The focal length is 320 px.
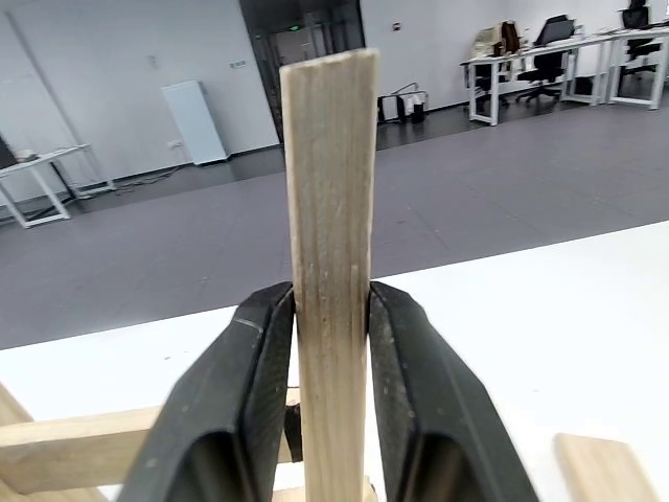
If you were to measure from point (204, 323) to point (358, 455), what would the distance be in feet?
1.00

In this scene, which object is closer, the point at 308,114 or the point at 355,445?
the point at 308,114

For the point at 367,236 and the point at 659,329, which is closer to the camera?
the point at 367,236

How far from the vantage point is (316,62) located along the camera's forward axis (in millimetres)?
77

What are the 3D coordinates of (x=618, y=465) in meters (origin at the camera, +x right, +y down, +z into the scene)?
(0.168, 0.117, 0.183)

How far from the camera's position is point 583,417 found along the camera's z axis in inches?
8.35

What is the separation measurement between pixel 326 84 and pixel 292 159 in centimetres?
1.9

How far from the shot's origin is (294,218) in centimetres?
8.7

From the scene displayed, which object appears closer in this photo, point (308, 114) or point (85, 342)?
point (308, 114)

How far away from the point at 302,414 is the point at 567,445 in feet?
0.64

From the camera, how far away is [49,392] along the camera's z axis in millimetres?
320

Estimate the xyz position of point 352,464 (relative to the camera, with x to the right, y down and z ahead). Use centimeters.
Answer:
(0.7, 7.1, 11.5)

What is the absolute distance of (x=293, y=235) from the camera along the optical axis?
89 millimetres

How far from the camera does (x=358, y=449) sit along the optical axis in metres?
0.11

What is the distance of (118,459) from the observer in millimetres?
118

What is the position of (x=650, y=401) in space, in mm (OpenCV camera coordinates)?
(216, 90, 212)

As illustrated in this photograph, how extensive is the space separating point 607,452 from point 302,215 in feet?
0.79

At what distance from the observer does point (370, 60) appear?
7.6 centimetres

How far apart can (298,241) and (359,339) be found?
1.39 inches

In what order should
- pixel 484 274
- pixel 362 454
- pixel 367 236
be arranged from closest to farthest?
pixel 367 236
pixel 362 454
pixel 484 274

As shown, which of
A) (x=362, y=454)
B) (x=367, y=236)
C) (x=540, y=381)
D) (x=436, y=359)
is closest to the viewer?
(x=436, y=359)

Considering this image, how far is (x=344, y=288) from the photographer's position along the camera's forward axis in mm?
92
